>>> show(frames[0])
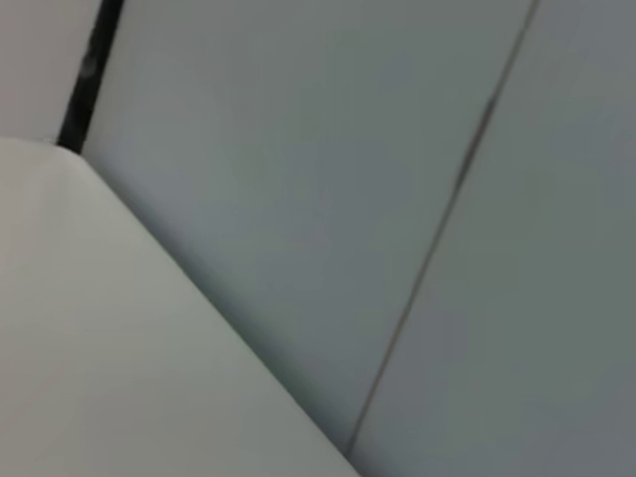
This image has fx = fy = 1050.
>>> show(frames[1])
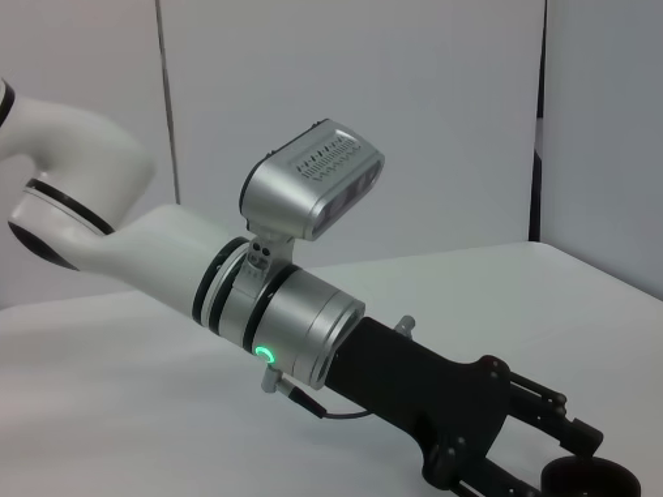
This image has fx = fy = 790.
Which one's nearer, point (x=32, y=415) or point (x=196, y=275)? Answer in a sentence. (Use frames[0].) Of point (x=32, y=415) and point (x=196, y=275), the camera is closer to point (x=32, y=415).
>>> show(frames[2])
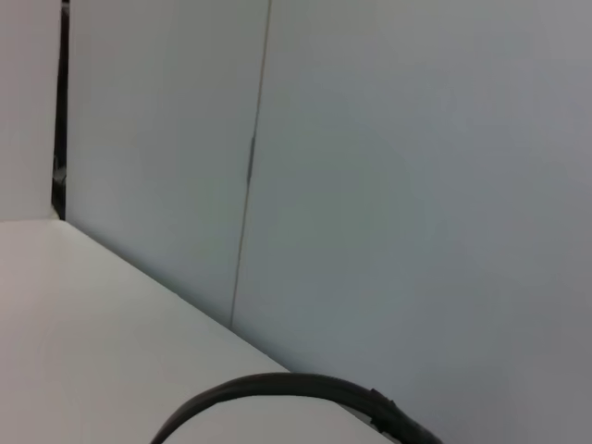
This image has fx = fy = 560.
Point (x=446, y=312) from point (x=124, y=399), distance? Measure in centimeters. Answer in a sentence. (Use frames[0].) The distance of point (x=446, y=312) from point (x=124, y=399) is about 16.6 cm.
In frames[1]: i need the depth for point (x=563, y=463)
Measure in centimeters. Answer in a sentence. Point (x=563, y=463) has a depth from the camera of 44.3 cm.
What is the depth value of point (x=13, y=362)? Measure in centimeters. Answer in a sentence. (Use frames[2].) The camera depth at point (x=13, y=362) is 46.6 cm.
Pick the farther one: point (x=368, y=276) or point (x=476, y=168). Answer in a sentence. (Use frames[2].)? Comparing point (x=368, y=276) with point (x=476, y=168), the object at greater depth is point (x=368, y=276).
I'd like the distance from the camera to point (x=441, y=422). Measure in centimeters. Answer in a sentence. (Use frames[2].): The z-distance from the camera to point (x=441, y=422) is 43.2 cm.
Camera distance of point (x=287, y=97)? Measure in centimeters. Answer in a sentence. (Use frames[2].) The depth of point (x=287, y=97) is 50.8 cm.
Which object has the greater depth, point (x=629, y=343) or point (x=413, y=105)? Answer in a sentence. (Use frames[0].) Of point (x=629, y=343) and point (x=413, y=105), the more remote from the camera is point (x=413, y=105).
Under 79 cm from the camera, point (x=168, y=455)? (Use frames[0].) yep
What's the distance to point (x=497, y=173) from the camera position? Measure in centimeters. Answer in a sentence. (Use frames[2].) The distance from the camera to point (x=497, y=173) is 38.1 cm.
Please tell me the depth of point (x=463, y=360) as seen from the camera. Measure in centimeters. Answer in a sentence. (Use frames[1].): The camera sees point (x=463, y=360) at a depth of 63.5 cm.
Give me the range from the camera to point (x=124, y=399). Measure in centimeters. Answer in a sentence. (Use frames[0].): Point (x=124, y=399) is at a depth of 53.9 cm.
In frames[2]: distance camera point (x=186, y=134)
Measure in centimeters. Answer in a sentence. The range from the camera to point (x=186, y=134) is 61.8 cm.
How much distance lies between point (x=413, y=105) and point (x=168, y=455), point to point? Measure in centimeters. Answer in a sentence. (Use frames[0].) From point (x=413, y=105) to point (x=168, y=455) it is 21.4 cm.
